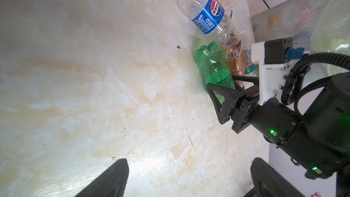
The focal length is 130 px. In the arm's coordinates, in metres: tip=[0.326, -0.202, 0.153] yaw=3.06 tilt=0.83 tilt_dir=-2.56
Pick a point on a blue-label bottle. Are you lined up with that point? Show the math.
Blue-label bottle: pixel (207, 14)
Going straight down, the gripper lands at: (126, 128)
Offset right in the image ≈ 0.126 m
Offset up in the image ≈ 0.186 m
Image right, in the arm's axes = (cos(yaw), sin(yaw)) = (cos(3.06), sin(3.06)) = (-0.997, 0.082)
Image up, in the arm's axes = (-sin(yaw), cos(yaw)) = (-0.082, -0.997)
Move = offset right * image right + offset up * image up = 0.126 * (-0.997, 0.082) + 0.186 * (-0.082, -0.997) = (-0.141, -0.175) m
New position = tip + move = (0.326, -0.202) + (-0.141, -0.175) = (0.185, -0.377) m
Length of the move = sqrt((-0.141)^2 + (-0.175)^2) = 0.225 m
Lined up (within 0.02 m)? 0.225 >= 0.02, so no
